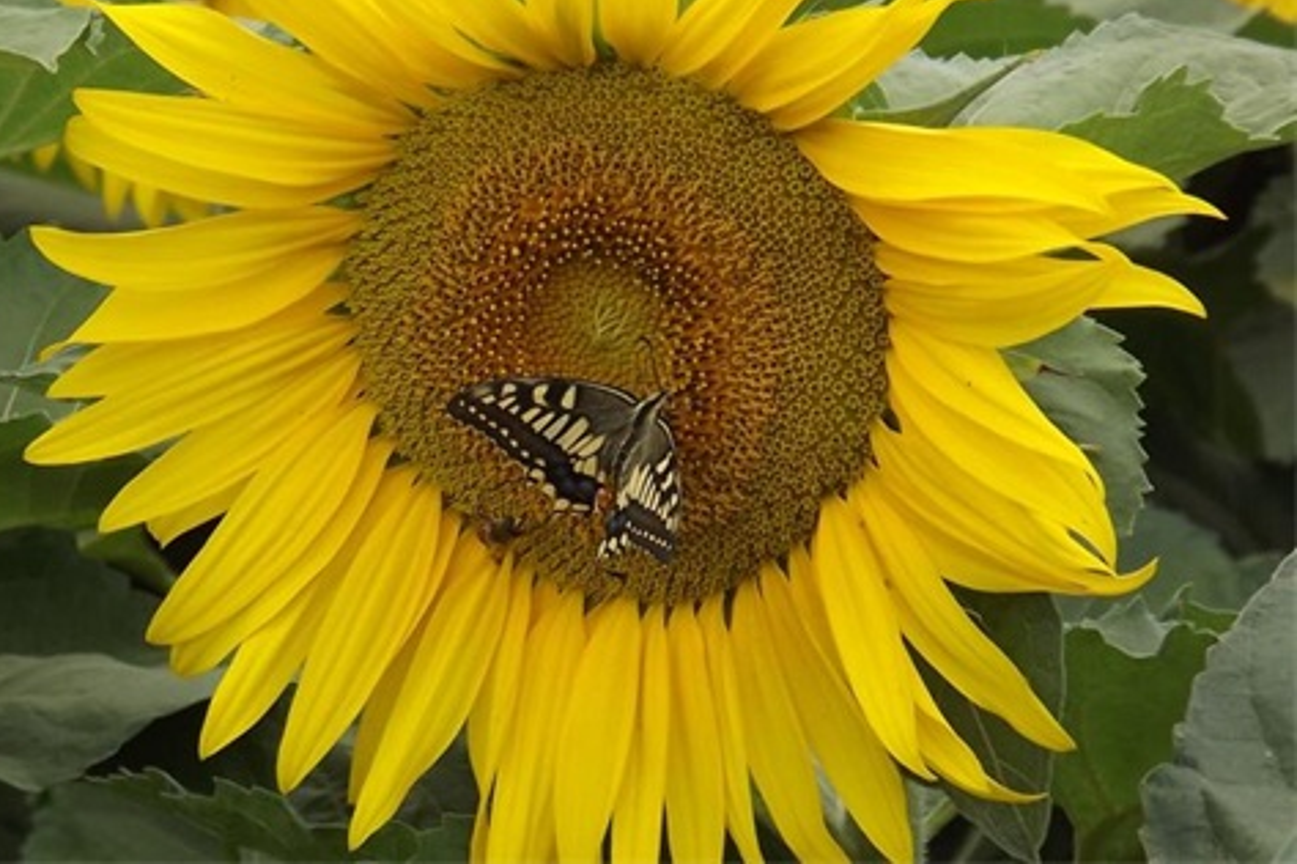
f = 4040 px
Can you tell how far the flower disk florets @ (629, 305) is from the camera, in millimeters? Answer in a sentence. The camera sees the flower disk florets @ (629, 305) at a depth of 895 millimeters.
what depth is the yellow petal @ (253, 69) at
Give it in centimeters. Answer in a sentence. The yellow petal @ (253, 69) has a depth from the camera of 83.7 centimeters.
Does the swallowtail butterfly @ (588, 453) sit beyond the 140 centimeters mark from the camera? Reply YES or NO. NO
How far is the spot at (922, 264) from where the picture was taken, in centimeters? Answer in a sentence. The spot at (922, 264) sits 82.4 centimeters from the camera.
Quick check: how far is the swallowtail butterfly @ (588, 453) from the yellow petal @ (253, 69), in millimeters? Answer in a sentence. In the real scene, the swallowtail butterfly @ (588, 453) and the yellow petal @ (253, 69) are separated by 106 millimeters, point to point.
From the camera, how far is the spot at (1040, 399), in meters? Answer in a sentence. The spot at (1040, 399) appears at a camera distance of 0.821 meters.
